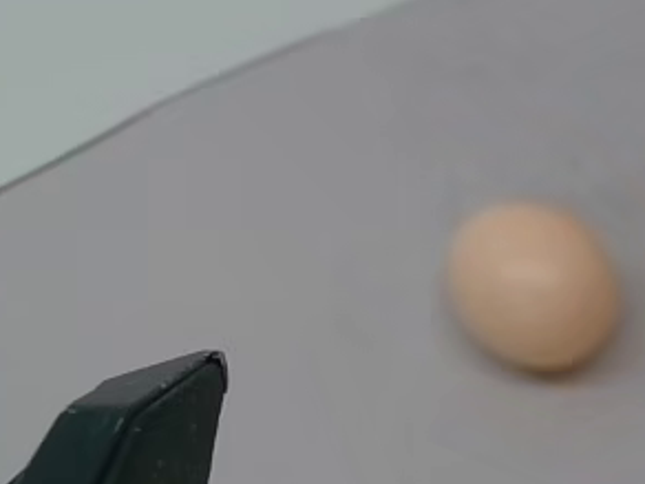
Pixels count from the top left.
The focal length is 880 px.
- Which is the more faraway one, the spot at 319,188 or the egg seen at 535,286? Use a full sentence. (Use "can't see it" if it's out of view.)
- Ranking the spot at 319,188 and the egg seen at 535,286 by depth, the farther comes out as the spot at 319,188.
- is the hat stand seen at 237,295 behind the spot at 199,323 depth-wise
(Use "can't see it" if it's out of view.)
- can't see it
